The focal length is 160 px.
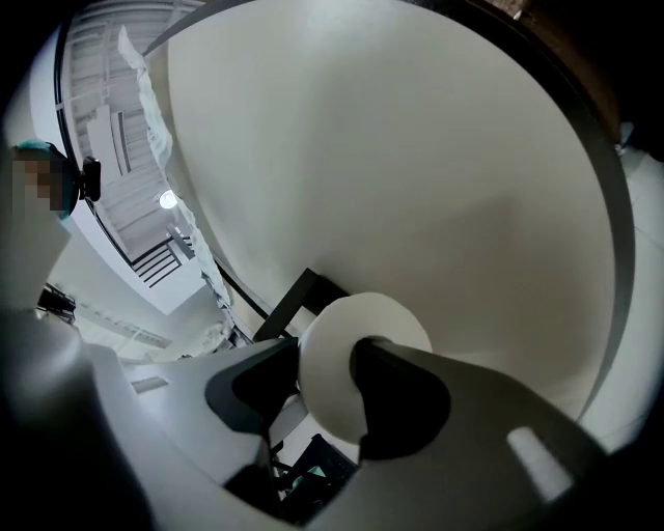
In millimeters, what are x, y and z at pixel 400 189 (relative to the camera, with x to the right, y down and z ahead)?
(37, -38, 74)

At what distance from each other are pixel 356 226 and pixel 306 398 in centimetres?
11.4

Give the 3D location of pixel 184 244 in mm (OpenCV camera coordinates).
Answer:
(-2822, -352, 2373)

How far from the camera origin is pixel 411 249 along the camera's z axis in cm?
9.5

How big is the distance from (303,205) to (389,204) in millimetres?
70

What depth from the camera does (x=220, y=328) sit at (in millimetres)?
2485

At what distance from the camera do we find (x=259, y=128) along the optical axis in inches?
3.57

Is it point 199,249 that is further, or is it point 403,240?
point 199,249

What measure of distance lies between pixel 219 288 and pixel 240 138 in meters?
1.111

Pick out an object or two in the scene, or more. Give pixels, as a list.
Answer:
- white toilet paper roll [347, 354]

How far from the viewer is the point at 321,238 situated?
13.9 centimetres

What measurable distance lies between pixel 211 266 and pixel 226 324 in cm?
256.4

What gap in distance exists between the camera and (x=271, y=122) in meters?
0.083

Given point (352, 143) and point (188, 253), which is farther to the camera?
point (188, 253)

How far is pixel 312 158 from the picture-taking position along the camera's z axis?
0.292 feet

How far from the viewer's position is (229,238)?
33.4 centimetres

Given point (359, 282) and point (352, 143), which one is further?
point (359, 282)

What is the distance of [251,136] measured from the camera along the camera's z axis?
100mm
